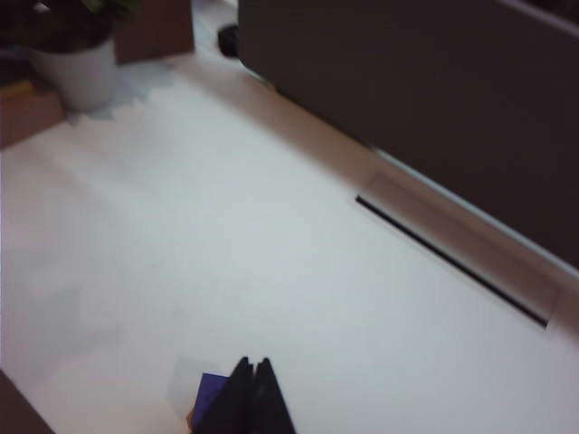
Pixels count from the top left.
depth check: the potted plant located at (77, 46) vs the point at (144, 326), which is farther potted plant located at (77, 46)
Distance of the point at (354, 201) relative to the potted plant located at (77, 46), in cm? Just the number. 55.2
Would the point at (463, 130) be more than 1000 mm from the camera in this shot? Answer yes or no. No
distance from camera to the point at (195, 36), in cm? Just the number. 100.1
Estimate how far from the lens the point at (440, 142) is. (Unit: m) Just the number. 0.722
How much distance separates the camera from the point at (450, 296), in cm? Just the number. 66.6
